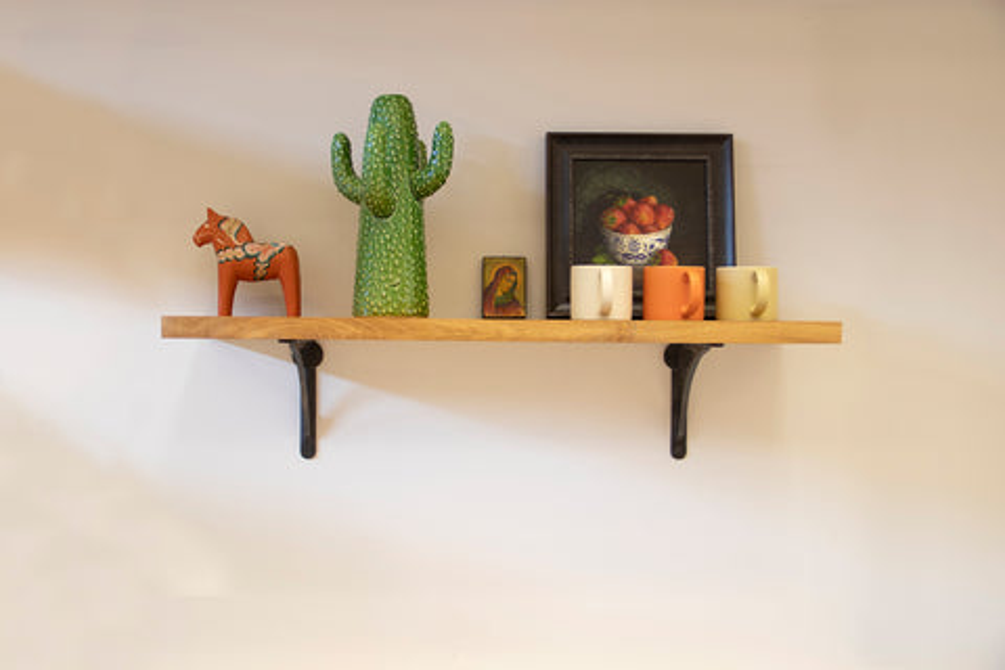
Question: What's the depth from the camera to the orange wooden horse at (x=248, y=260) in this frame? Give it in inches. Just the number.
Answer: 66.0

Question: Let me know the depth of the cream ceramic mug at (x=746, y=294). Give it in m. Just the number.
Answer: 1.577

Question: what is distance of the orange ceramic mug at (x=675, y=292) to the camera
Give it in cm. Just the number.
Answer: 159.2

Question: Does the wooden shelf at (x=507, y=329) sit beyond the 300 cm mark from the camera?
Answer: Nope

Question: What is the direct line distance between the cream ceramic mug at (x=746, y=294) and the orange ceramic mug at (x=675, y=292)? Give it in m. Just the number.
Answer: 0.098

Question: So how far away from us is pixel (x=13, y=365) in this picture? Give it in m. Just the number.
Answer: 1.785

